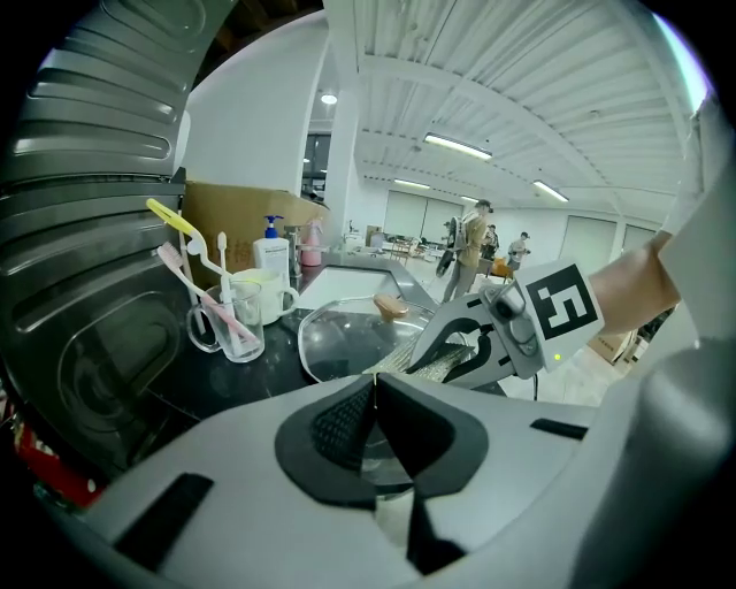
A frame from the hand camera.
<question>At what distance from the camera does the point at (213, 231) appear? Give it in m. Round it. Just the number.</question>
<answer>0.50</answer>
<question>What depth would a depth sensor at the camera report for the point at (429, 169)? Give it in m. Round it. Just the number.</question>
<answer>4.12</answer>
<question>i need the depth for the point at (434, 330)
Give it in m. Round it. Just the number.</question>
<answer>0.18</answer>
